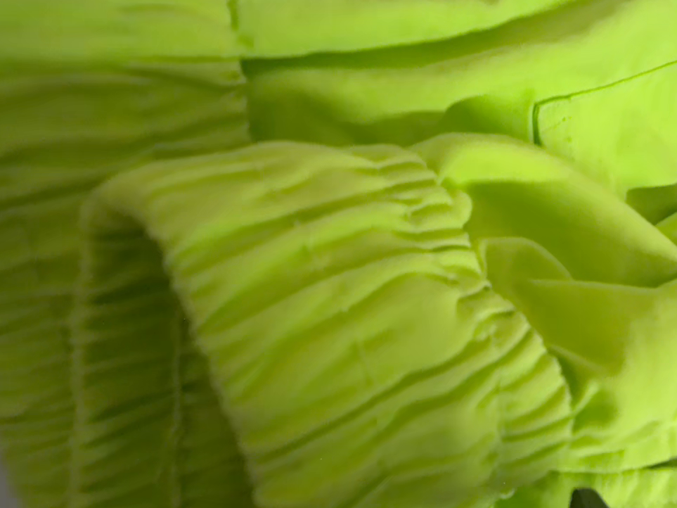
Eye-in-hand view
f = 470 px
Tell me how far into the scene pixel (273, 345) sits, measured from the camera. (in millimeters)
approximately 70 mm
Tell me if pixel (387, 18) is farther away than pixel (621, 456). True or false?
false
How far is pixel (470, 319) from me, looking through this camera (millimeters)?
approximately 77 mm
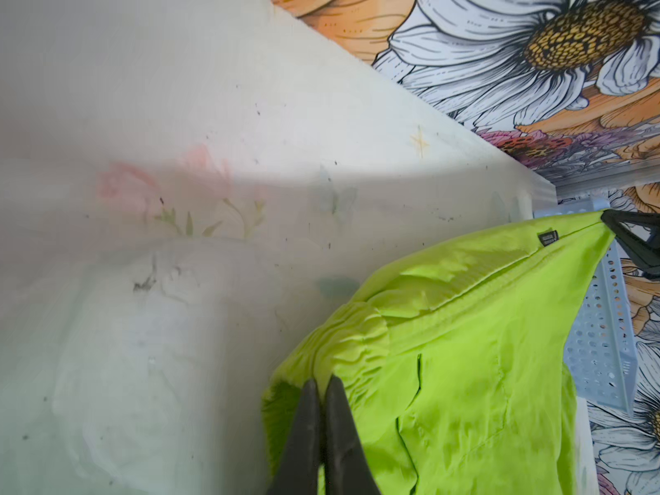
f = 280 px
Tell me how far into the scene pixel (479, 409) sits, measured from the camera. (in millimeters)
approximately 269 mm
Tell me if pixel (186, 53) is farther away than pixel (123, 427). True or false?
true
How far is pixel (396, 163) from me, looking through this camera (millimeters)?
approximately 267 mm
